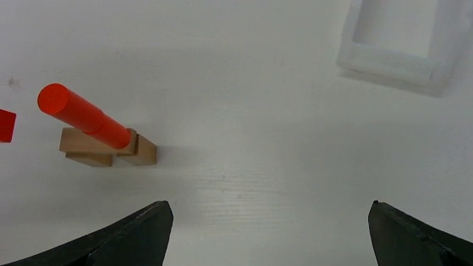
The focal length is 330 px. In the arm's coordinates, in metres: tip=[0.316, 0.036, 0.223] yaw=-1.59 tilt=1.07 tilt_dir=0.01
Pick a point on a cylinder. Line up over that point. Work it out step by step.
Cylinder: pixel (59, 102)
Spot straight below the gripper: (282, 224)
Gap right in the picture ≈ -0.157 m
Gap up in the picture ≈ 0.084 m
Picture right, in the arm's axes = (cos(yaw), sin(yaw)) = (cos(-1.59), sin(-1.59)) = (-0.019, -1.000)
Picture up, in the arm's axes = (-sin(yaw), cos(yaw)) = (1.000, -0.019)
Move = gap right * picture right + gap up * picture up = -0.157 * (-0.019, -1.000) + 0.084 * (1.000, -0.019) = (0.087, 0.155) m
New position = tip + move = (0.316, 0.036) + (0.087, 0.155) = (0.403, 0.191) m
Length of the move = sqrt(0.087^2 + 0.155^2) = 0.178 m
Lined up already (within 0.02 m)? 0.178 >= 0.02, so no
